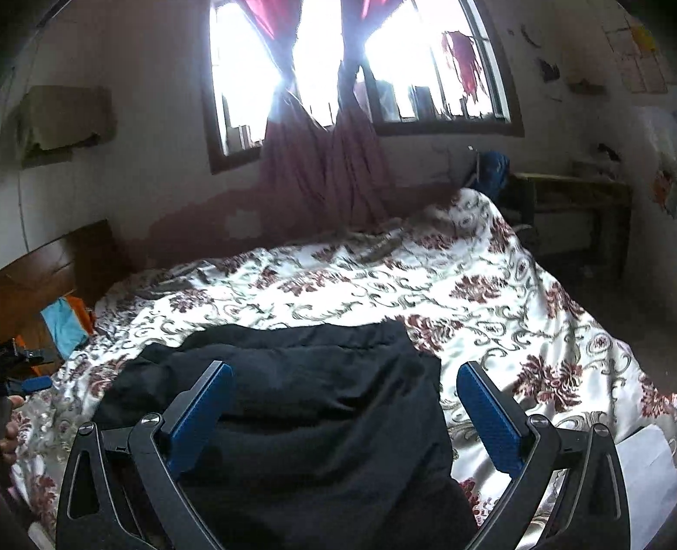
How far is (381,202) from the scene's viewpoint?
1.21 meters

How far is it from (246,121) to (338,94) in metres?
0.51

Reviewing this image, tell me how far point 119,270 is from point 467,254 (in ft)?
6.17

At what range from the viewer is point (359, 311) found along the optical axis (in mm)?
518

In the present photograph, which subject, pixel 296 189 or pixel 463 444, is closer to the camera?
pixel 463 444

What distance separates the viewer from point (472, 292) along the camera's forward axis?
612mm

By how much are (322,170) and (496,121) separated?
99.7 cm

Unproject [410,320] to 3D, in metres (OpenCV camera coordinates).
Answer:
(0.145, 0.090, 0.513)

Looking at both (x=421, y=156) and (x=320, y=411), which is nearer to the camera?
(x=320, y=411)

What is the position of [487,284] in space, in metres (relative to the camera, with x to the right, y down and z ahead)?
(0.396, 0.021, 0.625)

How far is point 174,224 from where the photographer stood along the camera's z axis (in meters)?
1.30

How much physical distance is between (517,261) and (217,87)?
159.4 centimetres

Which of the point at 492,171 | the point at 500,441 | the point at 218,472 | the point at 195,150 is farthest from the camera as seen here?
the point at 195,150

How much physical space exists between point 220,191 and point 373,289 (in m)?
1.06

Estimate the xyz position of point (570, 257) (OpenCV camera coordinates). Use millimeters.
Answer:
(1498, -138, 1219)

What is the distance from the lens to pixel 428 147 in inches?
45.53

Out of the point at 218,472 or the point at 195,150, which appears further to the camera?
the point at 195,150

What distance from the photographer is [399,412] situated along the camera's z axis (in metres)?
0.20

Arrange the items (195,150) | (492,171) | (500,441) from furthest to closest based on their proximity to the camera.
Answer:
(195,150), (492,171), (500,441)

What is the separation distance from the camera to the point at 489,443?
0.07m

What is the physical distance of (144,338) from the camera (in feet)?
1.75

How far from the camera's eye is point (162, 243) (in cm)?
133.3

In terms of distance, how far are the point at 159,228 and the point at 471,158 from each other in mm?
1781
